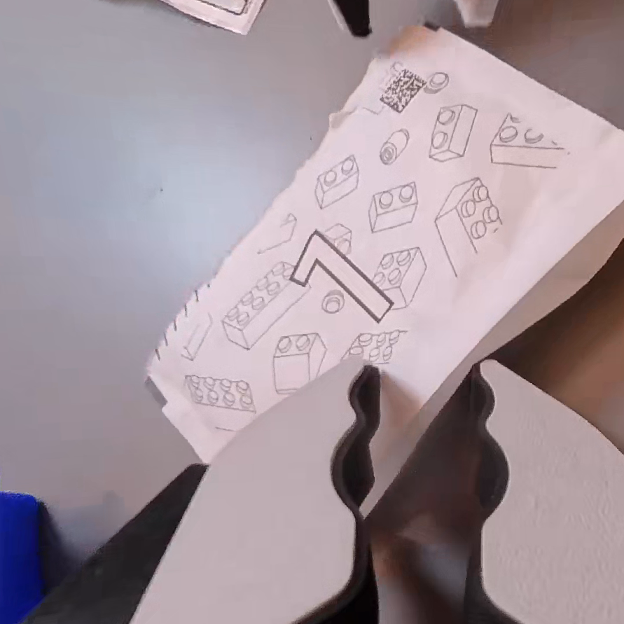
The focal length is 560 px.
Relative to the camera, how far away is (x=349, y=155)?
17.4cm

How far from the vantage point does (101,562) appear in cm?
7.8

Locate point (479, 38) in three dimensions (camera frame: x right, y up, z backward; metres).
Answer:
(0.051, 0.078, -0.174)

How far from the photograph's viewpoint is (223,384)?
0.179 meters

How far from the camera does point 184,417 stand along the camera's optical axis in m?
0.184

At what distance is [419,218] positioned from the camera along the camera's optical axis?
151mm

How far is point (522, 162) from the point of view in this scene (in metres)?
0.135

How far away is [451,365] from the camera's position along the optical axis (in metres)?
0.127

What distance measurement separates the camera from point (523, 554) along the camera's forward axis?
0.069 meters

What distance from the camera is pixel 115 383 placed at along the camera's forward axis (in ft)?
0.690

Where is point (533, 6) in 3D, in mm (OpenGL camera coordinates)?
(65, 85, -168)

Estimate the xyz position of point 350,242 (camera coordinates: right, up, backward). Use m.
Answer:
(0.012, 0.018, -0.166)
